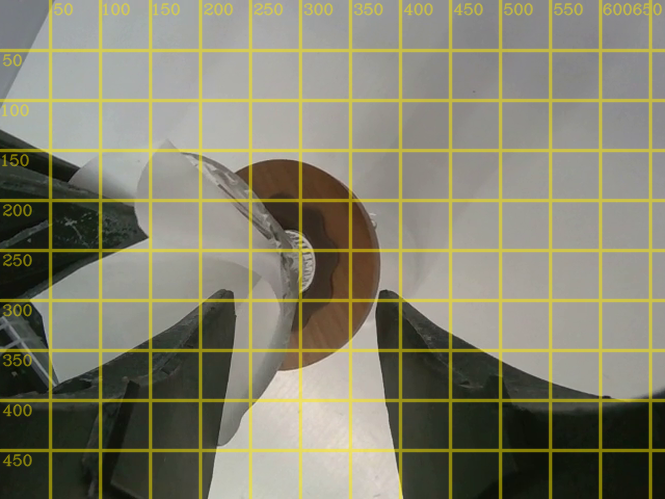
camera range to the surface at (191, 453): 93 mm
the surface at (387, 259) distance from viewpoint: 340 mm
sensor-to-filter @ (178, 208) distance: 133 mm
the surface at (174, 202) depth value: 133 mm
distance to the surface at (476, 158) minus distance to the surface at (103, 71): -126 mm
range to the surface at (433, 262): 328 mm
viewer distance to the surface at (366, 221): 197 mm
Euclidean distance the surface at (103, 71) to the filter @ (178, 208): 406 mm
